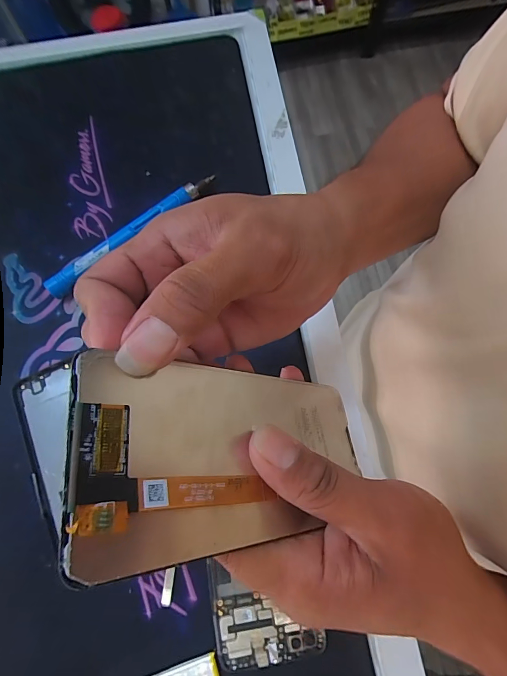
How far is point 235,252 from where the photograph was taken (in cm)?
12.9

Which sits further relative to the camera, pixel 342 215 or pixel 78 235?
pixel 78 235

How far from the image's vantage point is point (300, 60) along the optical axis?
177.3 centimetres

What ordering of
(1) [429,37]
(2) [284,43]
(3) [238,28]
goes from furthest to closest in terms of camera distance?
1. (1) [429,37]
2. (2) [284,43]
3. (3) [238,28]

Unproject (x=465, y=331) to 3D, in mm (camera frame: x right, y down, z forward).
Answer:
(112, -3, 189)

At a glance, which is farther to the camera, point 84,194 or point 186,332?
point 84,194

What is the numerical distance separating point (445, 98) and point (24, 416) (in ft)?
1.382

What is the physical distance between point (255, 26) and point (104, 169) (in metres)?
0.260

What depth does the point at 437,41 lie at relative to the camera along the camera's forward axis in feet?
6.388

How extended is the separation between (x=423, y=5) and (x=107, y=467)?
2.556 meters

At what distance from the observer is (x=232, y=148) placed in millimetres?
372

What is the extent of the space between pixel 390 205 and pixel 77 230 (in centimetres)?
28.1

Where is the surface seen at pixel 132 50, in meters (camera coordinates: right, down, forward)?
(-0.141, -0.337, 0.419)

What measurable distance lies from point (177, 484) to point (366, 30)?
2.410 meters

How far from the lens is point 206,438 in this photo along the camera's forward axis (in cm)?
13.8

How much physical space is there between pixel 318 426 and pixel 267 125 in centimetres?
33.3

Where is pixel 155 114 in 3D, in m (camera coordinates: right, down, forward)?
(-0.104, -0.237, 0.379)

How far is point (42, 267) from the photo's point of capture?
0.332 m

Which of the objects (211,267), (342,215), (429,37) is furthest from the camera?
(429,37)

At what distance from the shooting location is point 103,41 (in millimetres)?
417

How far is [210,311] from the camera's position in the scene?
5.04 inches

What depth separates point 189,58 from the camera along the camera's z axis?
0.406 meters

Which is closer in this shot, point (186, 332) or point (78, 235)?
point (186, 332)
